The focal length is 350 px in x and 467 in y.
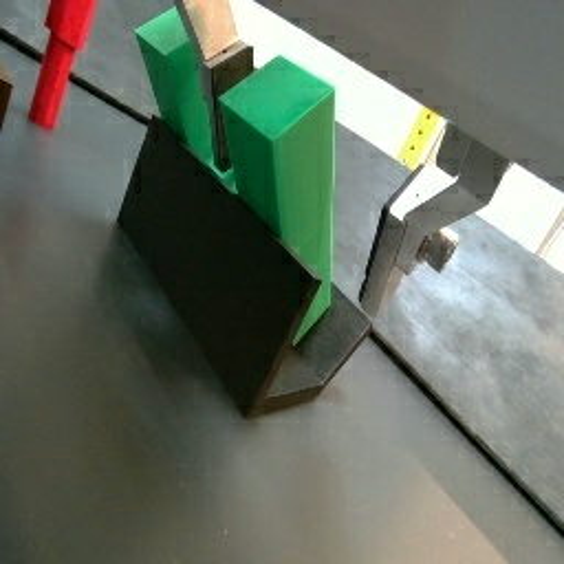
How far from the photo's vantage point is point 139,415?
102 millimetres

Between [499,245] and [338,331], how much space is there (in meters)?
0.30

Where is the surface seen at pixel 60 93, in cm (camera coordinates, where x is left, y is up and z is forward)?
(14.3, 9.6, 22.8)

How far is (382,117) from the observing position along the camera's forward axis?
0.57 meters

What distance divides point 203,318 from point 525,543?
213 mm

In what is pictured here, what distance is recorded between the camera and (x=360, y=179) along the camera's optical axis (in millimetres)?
456

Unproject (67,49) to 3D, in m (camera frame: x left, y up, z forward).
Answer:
(0.133, 0.113, 0.219)

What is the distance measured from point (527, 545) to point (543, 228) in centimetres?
35.1

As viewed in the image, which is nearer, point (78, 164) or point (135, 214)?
point (135, 214)

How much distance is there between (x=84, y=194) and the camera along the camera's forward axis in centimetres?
19.2

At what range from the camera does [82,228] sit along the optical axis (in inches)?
6.44

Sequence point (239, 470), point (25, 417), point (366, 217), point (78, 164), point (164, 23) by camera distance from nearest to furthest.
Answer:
point (25, 417) → point (239, 470) → point (164, 23) → point (78, 164) → point (366, 217)

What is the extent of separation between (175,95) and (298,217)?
0.242ft

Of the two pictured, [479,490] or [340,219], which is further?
[340,219]

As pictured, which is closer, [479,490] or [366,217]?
[479,490]

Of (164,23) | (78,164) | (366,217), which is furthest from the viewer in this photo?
(366,217)

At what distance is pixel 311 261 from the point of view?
0.16 m

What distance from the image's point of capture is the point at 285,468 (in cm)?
12.4

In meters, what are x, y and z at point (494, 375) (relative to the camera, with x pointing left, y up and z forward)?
(-0.199, -0.062, 0.310)

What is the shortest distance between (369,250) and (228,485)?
1.056 feet

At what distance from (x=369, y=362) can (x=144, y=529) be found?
0.753 feet

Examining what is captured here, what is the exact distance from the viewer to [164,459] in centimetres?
9.6

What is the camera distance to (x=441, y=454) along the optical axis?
0.741ft
